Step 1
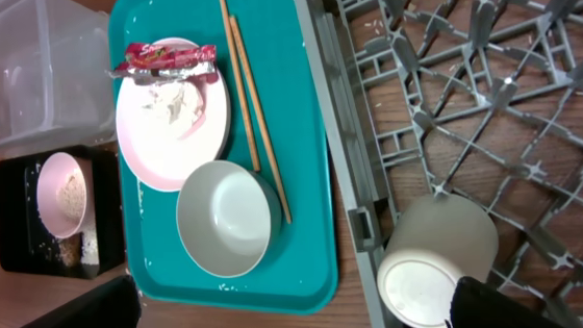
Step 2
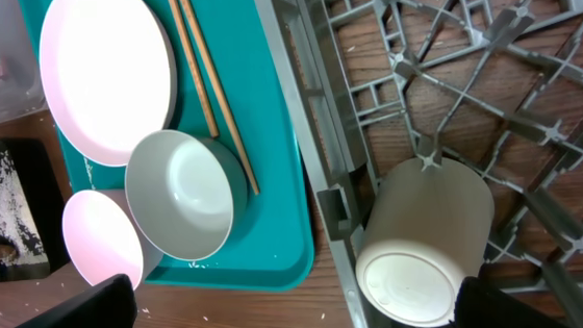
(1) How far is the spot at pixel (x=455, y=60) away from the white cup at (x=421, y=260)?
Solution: 0.147 m.
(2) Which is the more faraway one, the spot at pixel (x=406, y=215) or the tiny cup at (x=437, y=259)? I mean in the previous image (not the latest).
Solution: The spot at pixel (x=406, y=215).
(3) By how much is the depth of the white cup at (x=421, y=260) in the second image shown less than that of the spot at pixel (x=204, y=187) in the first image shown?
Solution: 0.227 m.
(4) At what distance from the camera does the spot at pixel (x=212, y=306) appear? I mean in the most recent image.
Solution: 0.375 m.
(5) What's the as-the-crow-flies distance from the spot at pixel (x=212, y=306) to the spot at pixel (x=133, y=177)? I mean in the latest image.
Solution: 0.168 m.
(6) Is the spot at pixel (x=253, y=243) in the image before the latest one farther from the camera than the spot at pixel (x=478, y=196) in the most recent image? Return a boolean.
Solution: True
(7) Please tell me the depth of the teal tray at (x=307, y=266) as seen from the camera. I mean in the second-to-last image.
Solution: 0.353 m.
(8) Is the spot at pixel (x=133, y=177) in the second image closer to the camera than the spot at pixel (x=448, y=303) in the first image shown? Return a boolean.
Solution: False
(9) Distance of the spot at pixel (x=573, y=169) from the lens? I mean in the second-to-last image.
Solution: 0.252 m.
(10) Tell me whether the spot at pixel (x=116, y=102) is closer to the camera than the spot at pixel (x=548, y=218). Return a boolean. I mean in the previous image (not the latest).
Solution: False
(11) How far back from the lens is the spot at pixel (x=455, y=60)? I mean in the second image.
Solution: 0.231 m.
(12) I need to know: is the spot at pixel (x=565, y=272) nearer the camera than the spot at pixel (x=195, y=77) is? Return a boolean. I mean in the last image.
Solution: True
